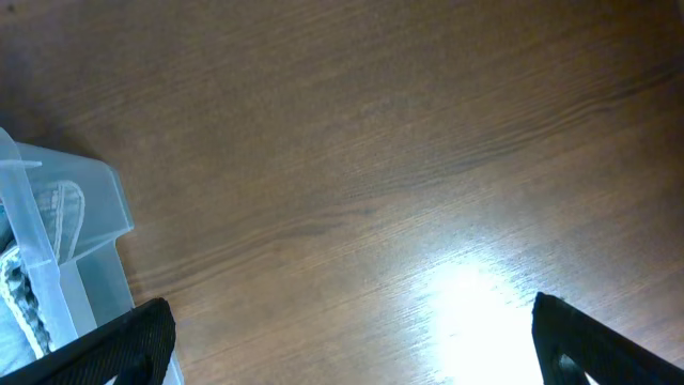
Depth reading at pixel 438,307? Measure in millimeters.
349
More than 130 mm between the camera and pixel 352,172? Write 1 for yes and 0 for no.
1
How far back from the lens is pixel 471,131? Measure in millimeters.
343
Does the camera see pixel 592,333 from a shorter distance than pixel 157,278? Write 1 for yes and 0 for no.
1
Pixel 267,211 is how far from the camera? Measure in millimeters.
328
